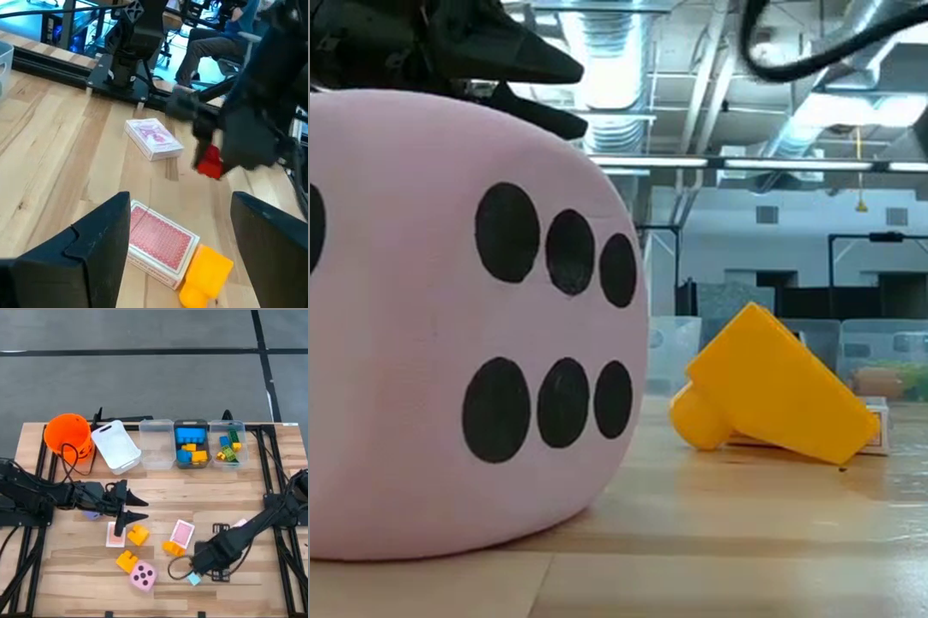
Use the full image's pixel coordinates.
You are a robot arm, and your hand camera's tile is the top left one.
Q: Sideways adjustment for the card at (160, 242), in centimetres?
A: Something like 1.0 cm to the left.
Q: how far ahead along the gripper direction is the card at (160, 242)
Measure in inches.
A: That'd be 6.1 in.
